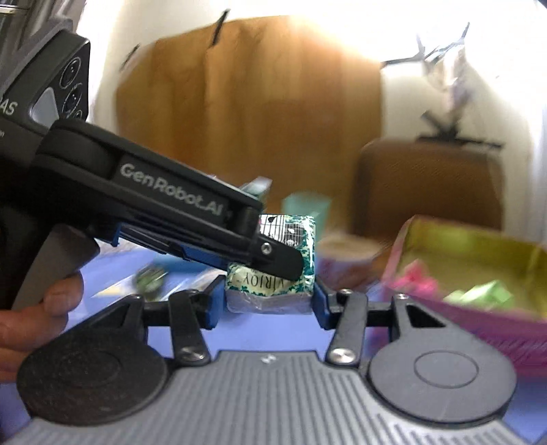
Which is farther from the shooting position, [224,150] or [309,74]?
[224,150]

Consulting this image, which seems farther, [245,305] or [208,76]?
[208,76]

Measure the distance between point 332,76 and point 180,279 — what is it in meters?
0.493

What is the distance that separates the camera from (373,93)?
0.458m

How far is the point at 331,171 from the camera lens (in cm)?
53.0

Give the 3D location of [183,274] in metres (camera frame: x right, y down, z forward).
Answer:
(-0.120, 0.078, 0.353)

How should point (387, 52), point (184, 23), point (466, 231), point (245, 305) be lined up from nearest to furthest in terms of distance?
point (245, 305)
point (466, 231)
point (387, 52)
point (184, 23)

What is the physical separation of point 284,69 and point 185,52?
291 mm

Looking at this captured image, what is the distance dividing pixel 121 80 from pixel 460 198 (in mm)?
989

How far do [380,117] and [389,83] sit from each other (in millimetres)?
84

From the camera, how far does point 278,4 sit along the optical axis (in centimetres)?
46.7

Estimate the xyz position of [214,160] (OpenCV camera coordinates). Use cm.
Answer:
(-12.7, -14.9, 61.2)

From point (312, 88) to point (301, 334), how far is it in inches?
19.02

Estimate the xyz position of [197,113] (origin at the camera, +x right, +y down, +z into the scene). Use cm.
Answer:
(-17.4, -27.2, 59.7)

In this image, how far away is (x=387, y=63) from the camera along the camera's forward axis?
0.433 meters

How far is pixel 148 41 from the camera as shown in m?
0.599

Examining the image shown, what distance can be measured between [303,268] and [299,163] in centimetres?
45.2

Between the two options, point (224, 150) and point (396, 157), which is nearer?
point (396, 157)

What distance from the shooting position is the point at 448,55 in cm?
34.2

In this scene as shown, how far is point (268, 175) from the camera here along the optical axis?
1.896 feet

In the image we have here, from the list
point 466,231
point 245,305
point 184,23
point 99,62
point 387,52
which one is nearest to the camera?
point 245,305

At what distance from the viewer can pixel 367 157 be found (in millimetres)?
481

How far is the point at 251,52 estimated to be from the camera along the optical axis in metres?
0.517
